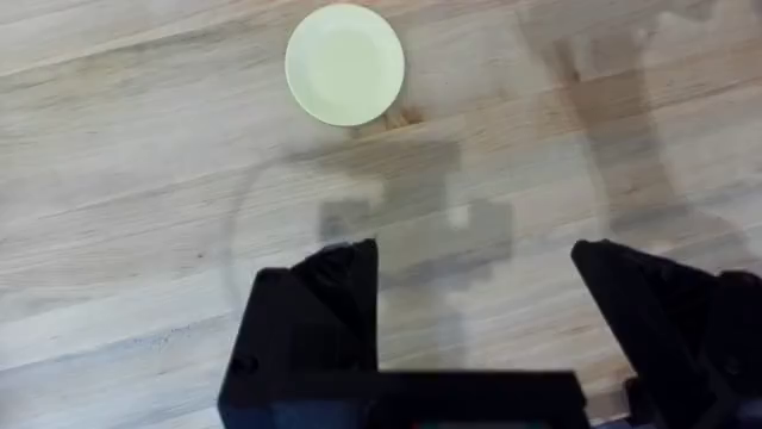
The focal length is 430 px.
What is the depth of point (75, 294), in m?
0.433
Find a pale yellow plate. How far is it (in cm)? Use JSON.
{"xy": [345, 62], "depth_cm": 42.3}
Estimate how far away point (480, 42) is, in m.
0.431
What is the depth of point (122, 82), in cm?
41.8
